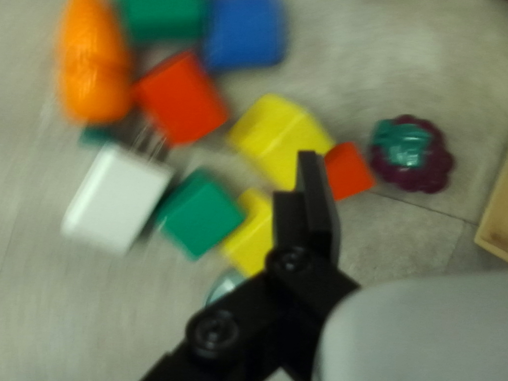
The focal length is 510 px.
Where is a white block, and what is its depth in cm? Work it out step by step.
Pixel: (126, 181)
Opposite edges: (82, 182), (148, 218)
Size in the image = sqrt((148 - 82)^2 + (218 - 182)^2) = 75 px
True size ≈ 4.0 cm
Depth = focal length * true size / size in the image = 510 * 4.0 / 75 = 27.2 cm
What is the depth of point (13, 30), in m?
0.26
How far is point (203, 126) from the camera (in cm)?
27.1
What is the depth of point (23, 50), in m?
0.27
